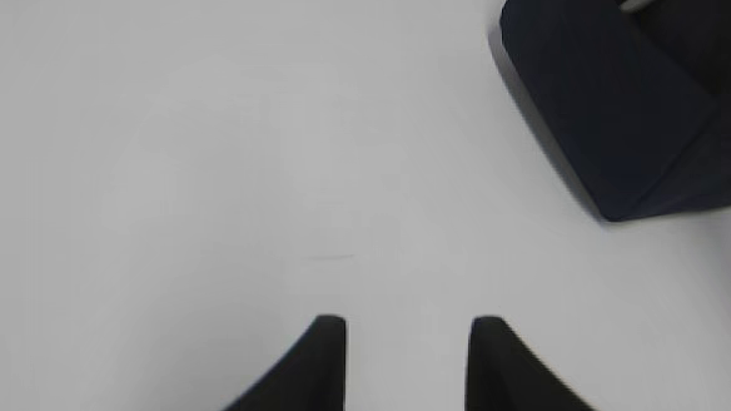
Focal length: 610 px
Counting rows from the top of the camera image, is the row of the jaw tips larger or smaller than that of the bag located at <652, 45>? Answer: larger
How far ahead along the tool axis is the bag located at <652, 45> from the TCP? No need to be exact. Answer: 30 cm
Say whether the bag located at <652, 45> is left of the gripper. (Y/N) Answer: N
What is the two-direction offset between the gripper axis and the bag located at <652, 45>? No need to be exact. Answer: right 15 cm, up 3 cm
